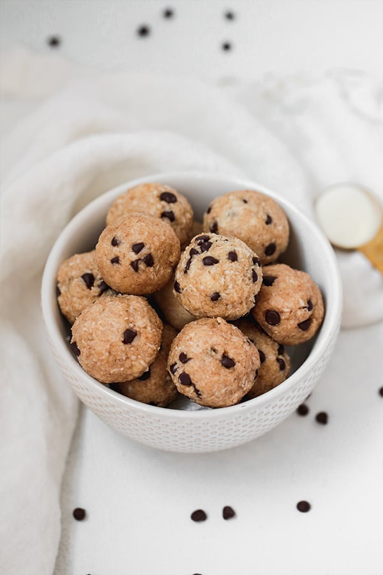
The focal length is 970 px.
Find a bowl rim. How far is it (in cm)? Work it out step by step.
Position in the image: (179, 413)
Edge pixels: (41, 288), (339, 314)
Size in pixels = sqrt((339 - 41)**2 + (314 - 288)**2) = 299 px
True size ~ 14.4 cm
Distance = focal length * true size / size in pixels = 970 * 14.4 / 299 = 46.7 cm
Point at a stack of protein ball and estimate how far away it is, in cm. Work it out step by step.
Position in the image: (187, 298)
Edge pixels: (59, 298), (322, 300)
Size in pixels = sqrt((322 - 59)**2 + (300 - 298)**2) = 263 px
True size ~ 12.1 cm
Distance = focal length * true size / size in pixels = 970 * 12.1 / 263 = 44.6 cm
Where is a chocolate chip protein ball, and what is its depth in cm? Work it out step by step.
Position in the image: (213, 363)
Edge pixels: (178, 334), (247, 391)
Size in pixels = sqrt((247 - 178)**2 + (391 - 334)**2) = 89 px
True size ~ 4.0 cm
Distance = focal length * true size / size in pixels = 970 * 4.0 / 89 = 43.6 cm
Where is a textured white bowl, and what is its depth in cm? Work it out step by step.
Position in the image: (202, 420)
Edge pixels: (49, 335), (337, 328)
Size in pixels = sqrt((337 - 49)**2 + (335 - 328)**2) = 288 px
True size ~ 13.7 cm
Distance = focal length * true size / size in pixels = 970 * 13.7 / 288 = 46.1 cm
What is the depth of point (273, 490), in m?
0.502
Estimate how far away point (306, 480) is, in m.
0.504
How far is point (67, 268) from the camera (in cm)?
47.3
